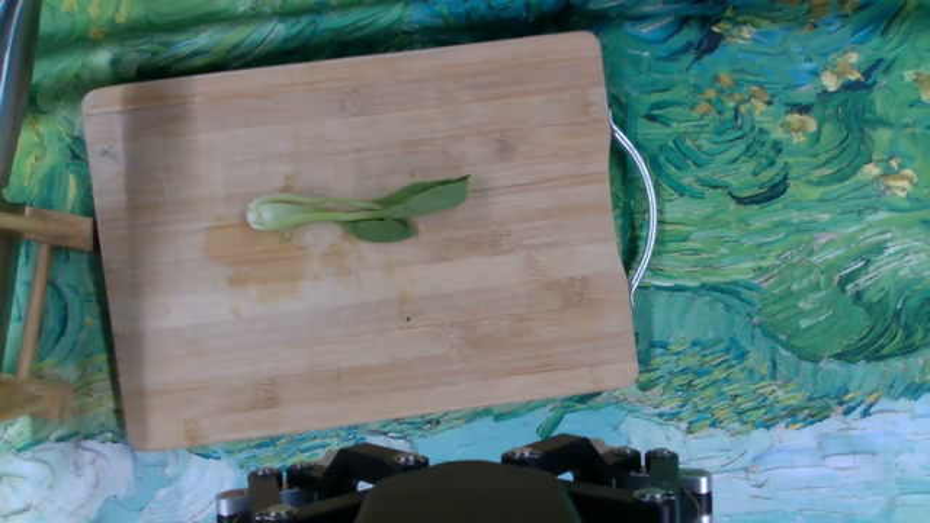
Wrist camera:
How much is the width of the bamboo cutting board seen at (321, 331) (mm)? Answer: 232
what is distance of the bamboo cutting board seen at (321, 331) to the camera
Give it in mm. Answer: 423
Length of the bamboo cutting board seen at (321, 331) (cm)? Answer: 32.6
